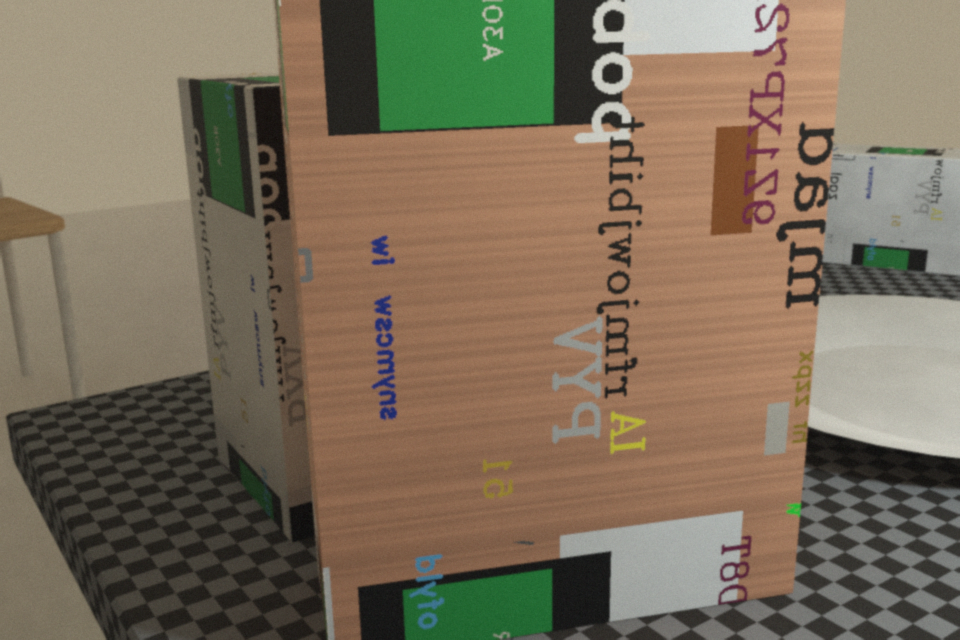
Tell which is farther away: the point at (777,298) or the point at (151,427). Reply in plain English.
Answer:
Of the point at (777,298) and the point at (151,427), the more remote from the camera is the point at (151,427).
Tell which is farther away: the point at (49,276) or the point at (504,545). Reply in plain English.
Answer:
Of the point at (49,276) and the point at (504,545), the more remote from the camera is the point at (49,276).
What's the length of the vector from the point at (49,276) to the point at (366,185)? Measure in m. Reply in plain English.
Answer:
The point at (49,276) and the point at (366,185) are 3.539 m apart.
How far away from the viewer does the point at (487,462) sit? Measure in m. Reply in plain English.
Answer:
From where the picture was taken, the point at (487,462) is about 0.297 m away.
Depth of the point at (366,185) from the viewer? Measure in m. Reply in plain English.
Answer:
The camera is separated from the point at (366,185) by 0.264 m.
